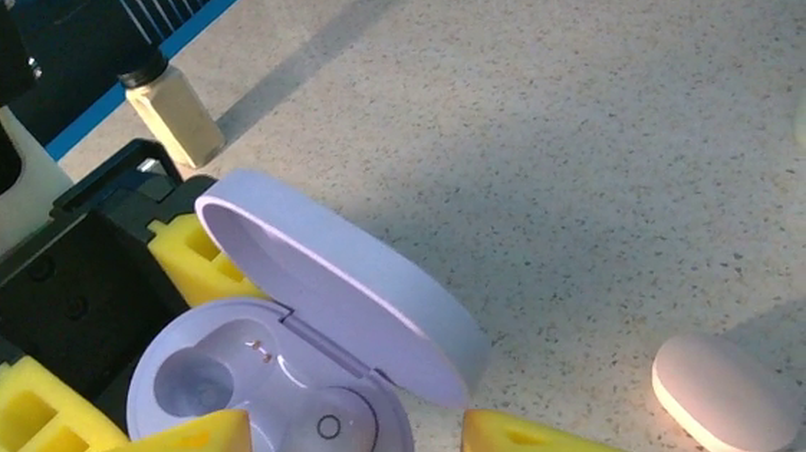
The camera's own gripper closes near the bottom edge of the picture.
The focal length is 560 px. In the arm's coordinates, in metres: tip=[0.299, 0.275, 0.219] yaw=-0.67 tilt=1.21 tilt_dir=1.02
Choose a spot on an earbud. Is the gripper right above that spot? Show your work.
Earbud: at (321, 448)
Spot straight below the gripper: (361, 445)
Offset right in the picture ≈ -0.007 m
Offset up in the picture ≈ -0.001 m
Picture right, in the arm's axes = (cos(yaw), sin(yaw)) = (cos(-0.67), sin(-0.67)) = (0.784, -0.621)
Picture up, in the arm's axes = (-sin(yaw), cos(yaw)) = (0.621, 0.784)
Move = offset right × picture right + offset up × picture up = -0.007 × (0.784, -0.621) + (-0.001) × (0.621, 0.784) = (-0.006, 0.004) m
New position = tip + move = (0.299, 0.275) + (-0.006, 0.004) = (0.293, 0.279) m
Distance to move = √((-0.006)² + 0.004²) = 0.007 m
Lined up (within 0.02 m)? 0.007 < 0.02, so yes
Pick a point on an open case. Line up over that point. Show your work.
Open case: at (332, 297)
Spot straight below the gripper: (361, 445)
Offset right in the picture ≈ -0.004 m
Offset up in the picture ≈ 0.028 m
Picture right, in the arm's axes = (cos(yaw), sin(yaw)) = (cos(-0.67), sin(-0.67)) = (0.784, -0.621)
Picture up, in the arm's axes = (-sin(yaw), cos(yaw)) = (0.621, 0.784)
Move = offset right × picture right + offset up × picture up = -0.004 × (0.784, -0.621) + 0.028 × (0.621, 0.784) = (0.014, 0.024) m
New position = tip + move = (0.299, 0.275) + (0.014, 0.024) = (0.313, 0.299) m
Distance to move = √(0.014² + 0.024²) = 0.028 m
Lined up already (within 0.02 m)? 0.028 ≥ 0.02, so no
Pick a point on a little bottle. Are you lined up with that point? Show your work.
Little bottle: at (173, 119)
Spot straight below the gripper: (361, 445)
Offset right in the picture ≈ -0.204 m
Offset up in the picture ≈ 0.349 m
Picture right, in the arm's axes = (cos(yaw), sin(yaw)) = (cos(-0.67), sin(-0.67)) = (0.784, -0.621)
Picture up, in the arm's axes = (-sin(yaw), cos(yaw)) = (0.621, 0.784)
Move = offset right × picture right + offset up × picture up = -0.204 × (0.784, -0.621) + 0.349 × (0.621, 0.784) = (0.057, 0.400) m
New position = tip + move = (0.299, 0.275) + (0.057, 0.400) = (0.356, 0.675) m
Distance to move = √(0.057² + 0.400²) = 0.404 m
Lined up (within 0.02 m)? 0.404 ≥ 0.02, so no
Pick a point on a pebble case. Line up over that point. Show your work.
Pebble case: at (723, 396)
Spot straight below the gripper: (361, 445)
Offset right in the picture ≈ 0.110 m
Offset up in the picture ≈ 0.072 m
Picture right, in the arm's axes = (cos(yaw), sin(yaw)) = (cos(-0.67), sin(-0.67)) = (0.784, -0.621)
Picture up, in the arm's axes = (-sin(yaw), cos(yaw)) = (0.621, 0.784)
Move = offset right × picture right + offset up × picture up = 0.110 × (0.784, -0.621) + 0.072 × (0.621, 0.784) = (0.131, -0.012) m
New position = tip + move = (0.299, 0.275) + (0.131, -0.012) = (0.430, 0.263) m
Distance to move = √(0.131² + (-0.012)²) = 0.132 m
Lined up already (within 0.02 m)? 0.132 ≥ 0.02, so no
